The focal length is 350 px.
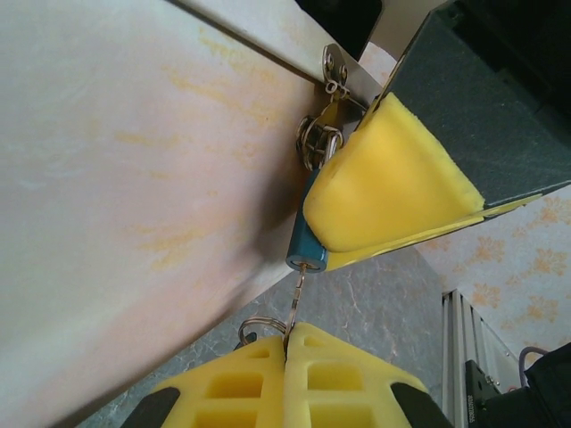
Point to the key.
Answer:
(297, 299)

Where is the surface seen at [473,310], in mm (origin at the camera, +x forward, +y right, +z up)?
(680, 375, -187)

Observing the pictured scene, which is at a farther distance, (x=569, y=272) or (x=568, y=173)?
(x=569, y=272)

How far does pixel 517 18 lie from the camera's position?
9.9 centimetres

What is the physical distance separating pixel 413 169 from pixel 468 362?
20.58 inches

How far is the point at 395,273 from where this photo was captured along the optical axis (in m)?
0.519

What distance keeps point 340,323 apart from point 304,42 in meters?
0.302

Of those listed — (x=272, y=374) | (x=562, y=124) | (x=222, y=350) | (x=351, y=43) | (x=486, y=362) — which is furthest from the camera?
(x=486, y=362)

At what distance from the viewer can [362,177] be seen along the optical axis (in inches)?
3.36

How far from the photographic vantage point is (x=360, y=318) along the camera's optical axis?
374 millimetres

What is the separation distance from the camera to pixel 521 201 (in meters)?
0.086

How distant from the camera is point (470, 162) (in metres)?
0.084

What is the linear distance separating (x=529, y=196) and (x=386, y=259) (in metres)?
0.460

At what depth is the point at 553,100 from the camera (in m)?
0.097

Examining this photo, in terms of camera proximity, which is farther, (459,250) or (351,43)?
(459,250)

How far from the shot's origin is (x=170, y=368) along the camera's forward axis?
0.198m

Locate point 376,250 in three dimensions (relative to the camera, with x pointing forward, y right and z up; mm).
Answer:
(89, 24, -9)

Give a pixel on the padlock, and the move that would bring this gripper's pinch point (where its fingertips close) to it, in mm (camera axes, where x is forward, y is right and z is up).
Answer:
[306,255], offset (-4, 5, 24)

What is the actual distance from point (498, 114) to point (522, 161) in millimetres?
14
